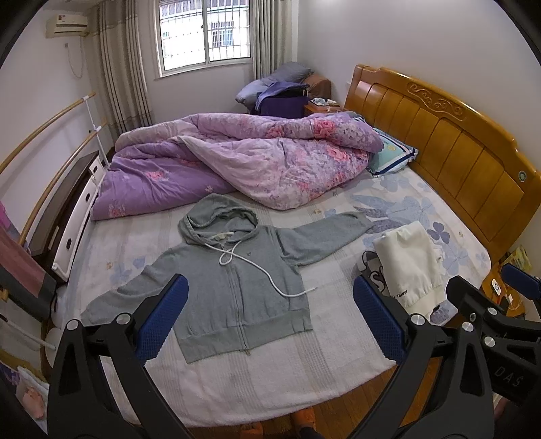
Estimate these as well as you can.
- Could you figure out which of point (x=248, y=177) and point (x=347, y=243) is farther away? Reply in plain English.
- That would be point (x=248, y=177).
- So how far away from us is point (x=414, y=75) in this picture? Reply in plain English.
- Depth: 0.927 m.
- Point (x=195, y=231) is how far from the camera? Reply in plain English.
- About 0.708 m from the camera.
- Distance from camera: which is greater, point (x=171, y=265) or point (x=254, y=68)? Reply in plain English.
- Point (x=254, y=68) is more distant.
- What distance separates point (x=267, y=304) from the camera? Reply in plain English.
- Roughly 0.550 m.
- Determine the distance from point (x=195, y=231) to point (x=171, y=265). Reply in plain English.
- Around 0.154 m, point to point.
